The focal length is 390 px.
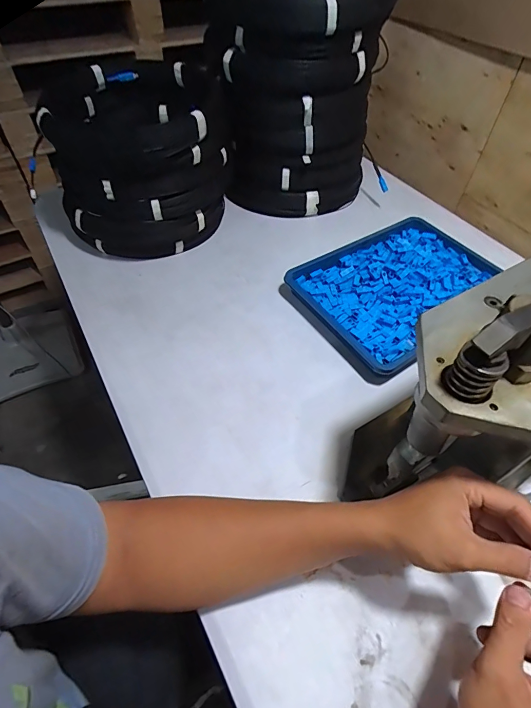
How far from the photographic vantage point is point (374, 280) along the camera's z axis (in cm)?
65.2

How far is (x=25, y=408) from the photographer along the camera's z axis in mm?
1272

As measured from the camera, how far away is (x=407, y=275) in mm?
651

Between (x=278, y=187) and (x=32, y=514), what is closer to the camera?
(x=32, y=514)

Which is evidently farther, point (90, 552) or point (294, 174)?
point (294, 174)

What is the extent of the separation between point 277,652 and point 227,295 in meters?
0.473

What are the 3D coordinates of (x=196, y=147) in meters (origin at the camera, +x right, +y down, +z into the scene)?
(-0.102, -0.305, 0.572)

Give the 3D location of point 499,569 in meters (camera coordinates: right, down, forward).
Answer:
(0.172, 0.158, 0.286)

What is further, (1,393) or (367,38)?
(1,393)

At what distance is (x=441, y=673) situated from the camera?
1.147 feet

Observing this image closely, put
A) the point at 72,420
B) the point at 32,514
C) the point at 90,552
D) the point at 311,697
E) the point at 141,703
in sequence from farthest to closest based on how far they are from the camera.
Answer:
1. the point at 72,420
2. the point at 141,703
3. the point at 311,697
4. the point at 90,552
5. the point at 32,514

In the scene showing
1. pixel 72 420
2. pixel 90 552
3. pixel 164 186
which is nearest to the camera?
pixel 90 552

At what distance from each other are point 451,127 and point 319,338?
24.79 inches

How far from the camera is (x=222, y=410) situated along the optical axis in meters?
0.514

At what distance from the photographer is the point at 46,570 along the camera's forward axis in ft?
0.850

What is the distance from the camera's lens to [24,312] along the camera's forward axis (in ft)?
5.260

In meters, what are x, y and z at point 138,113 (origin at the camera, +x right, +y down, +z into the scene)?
(-0.219, -0.416, 0.673)

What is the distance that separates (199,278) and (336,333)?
0.826ft

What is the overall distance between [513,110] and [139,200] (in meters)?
0.712

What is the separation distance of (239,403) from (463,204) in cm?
72.7

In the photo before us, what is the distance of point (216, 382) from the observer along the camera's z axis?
53.7 centimetres

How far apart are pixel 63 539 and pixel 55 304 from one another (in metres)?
1.458

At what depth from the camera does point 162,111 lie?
727 mm
